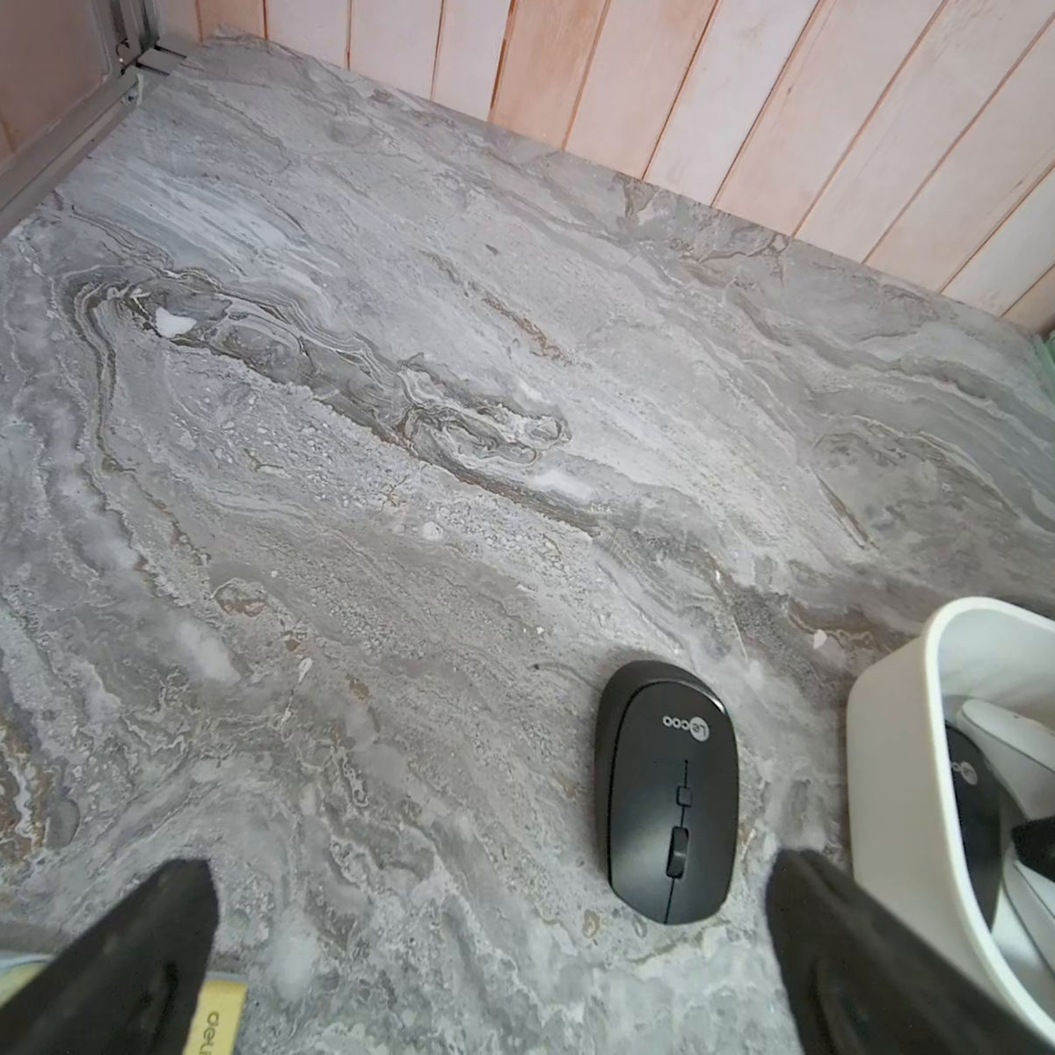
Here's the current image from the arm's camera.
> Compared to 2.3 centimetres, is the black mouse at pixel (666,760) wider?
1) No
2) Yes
2)
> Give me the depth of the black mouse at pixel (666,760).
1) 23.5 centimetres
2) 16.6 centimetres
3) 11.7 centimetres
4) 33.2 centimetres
1)
